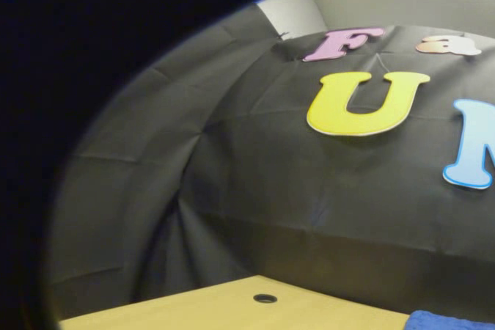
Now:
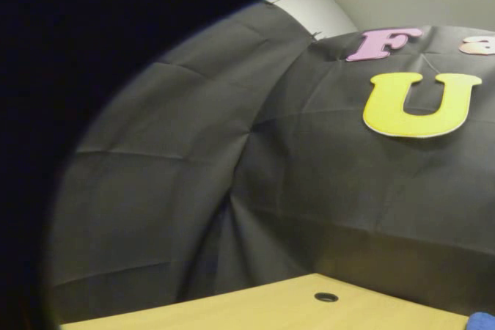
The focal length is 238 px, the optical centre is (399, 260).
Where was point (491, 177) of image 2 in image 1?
[431, 173]
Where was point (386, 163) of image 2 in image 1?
[325, 163]
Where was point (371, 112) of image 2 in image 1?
[315, 112]
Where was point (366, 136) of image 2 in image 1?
[307, 136]
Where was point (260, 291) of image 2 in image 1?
[206, 292]
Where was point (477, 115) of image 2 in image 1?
[422, 112]
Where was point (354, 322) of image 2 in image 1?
[294, 322]
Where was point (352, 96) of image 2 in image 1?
[300, 96]
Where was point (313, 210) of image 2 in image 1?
[254, 211]
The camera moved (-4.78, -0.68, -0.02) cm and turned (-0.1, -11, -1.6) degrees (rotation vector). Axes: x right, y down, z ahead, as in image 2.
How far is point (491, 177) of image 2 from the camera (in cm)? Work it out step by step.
In image 1: (431, 173)
Lens distortion: too large to triangulate
Depth ≈ 59.0 cm
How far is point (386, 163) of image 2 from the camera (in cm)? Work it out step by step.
In image 1: (325, 163)
Lens distortion: too large to triangulate
Depth ≈ 65.6 cm
